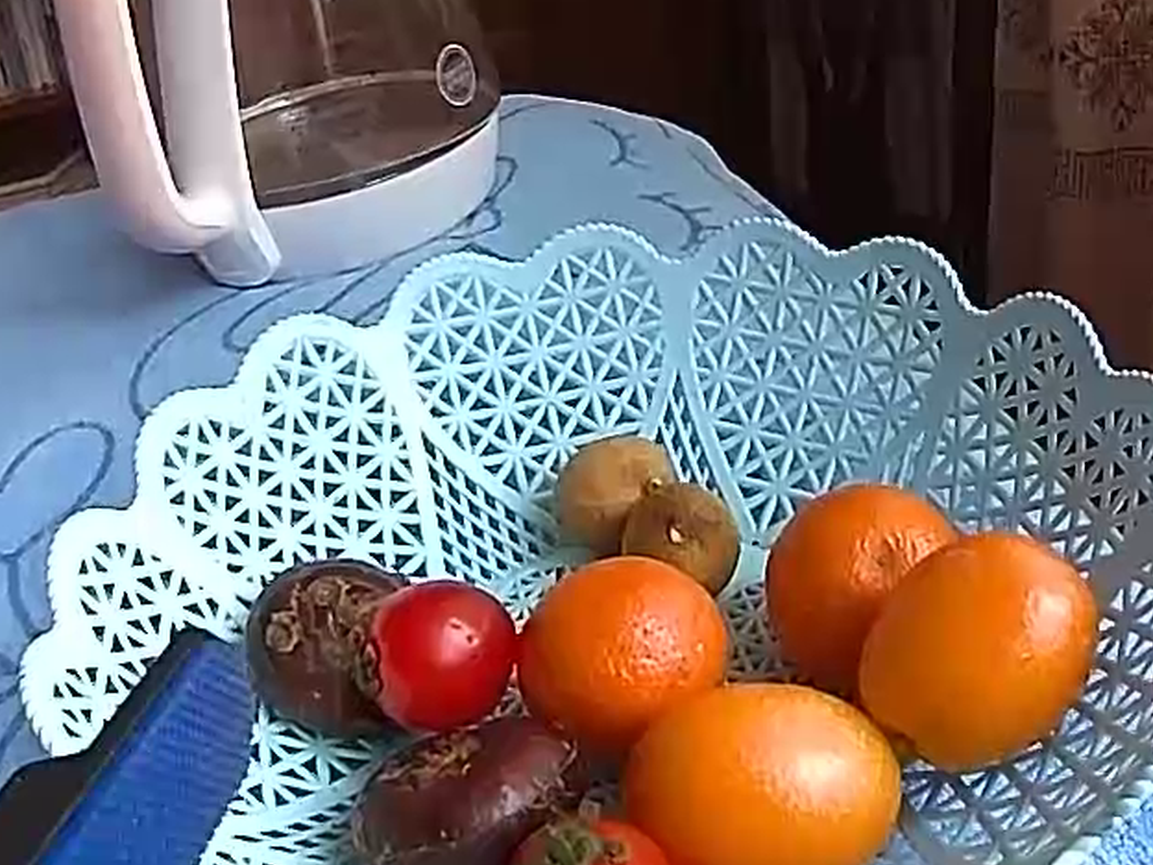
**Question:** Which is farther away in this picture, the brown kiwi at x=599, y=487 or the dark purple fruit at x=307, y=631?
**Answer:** brown kiwi

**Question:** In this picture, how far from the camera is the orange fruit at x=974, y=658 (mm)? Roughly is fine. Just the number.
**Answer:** 168

